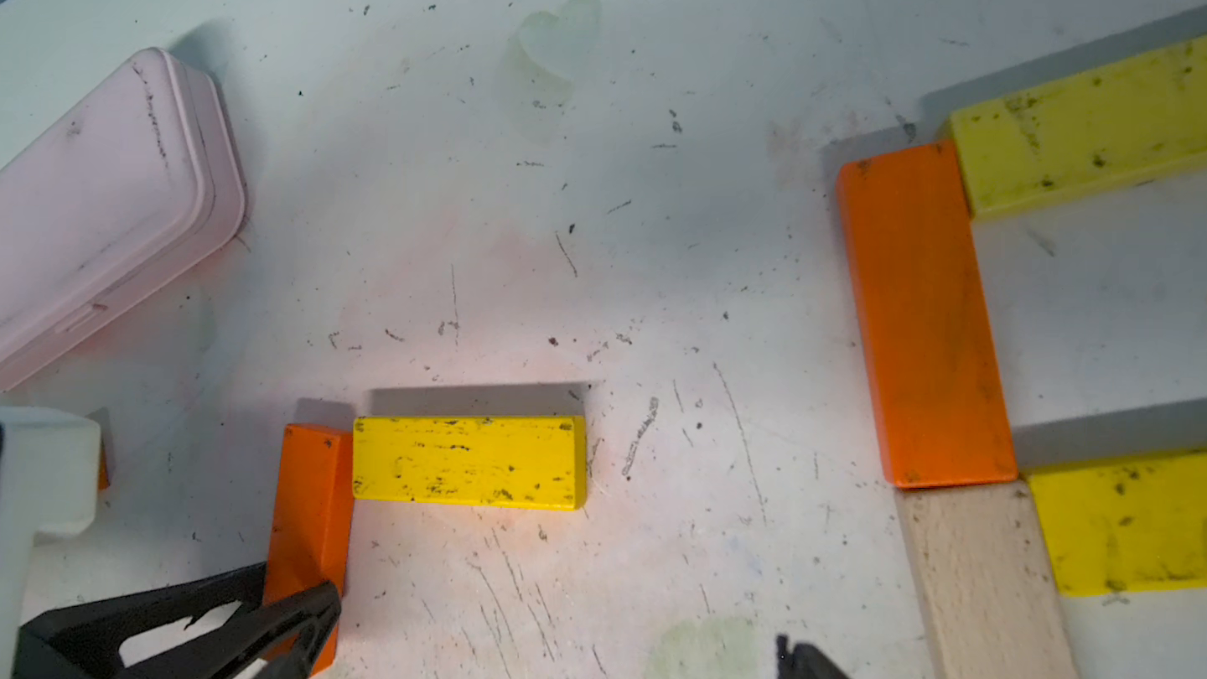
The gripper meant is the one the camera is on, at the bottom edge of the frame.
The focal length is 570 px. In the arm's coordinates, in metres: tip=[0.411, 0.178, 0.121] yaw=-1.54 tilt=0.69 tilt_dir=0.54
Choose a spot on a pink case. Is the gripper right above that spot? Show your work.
Pink case: at (116, 200)
Where the gripper would land: (648, 548)
Error right in the picture ≈ -0.230 m
Error up in the picture ≈ 0.133 m
Picture right, in the arm's axes = (cos(yaw), sin(yaw)) = (cos(-1.54), sin(-1.54)) = (0.031, -1.000)
Picture up, in the arm's axes = (-sin(yaw), cos(yaw)) = (1.000, 0.031)
Move = error right · picture right + error up · picture up = -0.230 · (0.031, -1.000) + 0.133 · (1.000, 0.031) = (0.126, 0.234) m
New position = tip + move = (0.411, 0.178) + (0.126, 0.234) = (0.537, 0.412) m
Length of the move = √(0.126² + 0.234²) = 0.266 m
Lined up (within 0.02 m)? 0.266 ≥ 0.02, so no
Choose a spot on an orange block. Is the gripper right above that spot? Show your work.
Orange block: at (904, 211)
Where the gripper would land: (648, 548)
Error right in the picture ≈ 0.078 m
Error up in the picture ≈ 0.097 m
Picture right, in the arm's axes = (cos(yaw), sin(yaw)) = (cos(-1.54), sin(-1.54)) = (0.031, -1.000)
Picture up, in the arm's axes = (-sin(yaw), cos(yaw)) = (1.000, 0.031)
Move = error right · picture right + error up · picture up = 0.078 · (0.031, -1.000) + 0.097 · (1.000, 0.031) = (0.099, -0.075) m
New position = tip + move = (0.411, 0.178) + (0.099, -0.075) = (0.510, 0.103) m
Length of the move = √(0.099² + (-0.075)²) = 0.124 m
Lined up (within 0.02 m)? 0.124 ≥ 0.02, so no
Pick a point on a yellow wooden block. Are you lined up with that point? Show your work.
Yellow wooden block: at (1145, 511)
Where the gripper would land: (648, 548)
Error right in the picture ≈ 0.124 m
Error up in the picture ≈ 0.020 m
Picture right, in the arm's axes = (cos(yaw), sin(yaw)) = (cos(-1.54), sin(-1.54)) = (0.031, -1.000)
Picture up, in the arm's axes = (-sin(yaw), cos(yaw)) = (1.000, 0.031)
Move = error right · picture right + error up · picture up = 0.124 · (0.031, -1.000) + 0.020 · (1.000, 0.031) = (0.024, -0.123) m
New position = tip + move = (0.411, 0.178) + (0.024, -0.123) = (0.435, 0.055) m
Length of the move = √(0.024² + (-0.123)²) = 0.125 m
Lined up (within 0.02 m)? 0.125 ≥ 0.02, so no
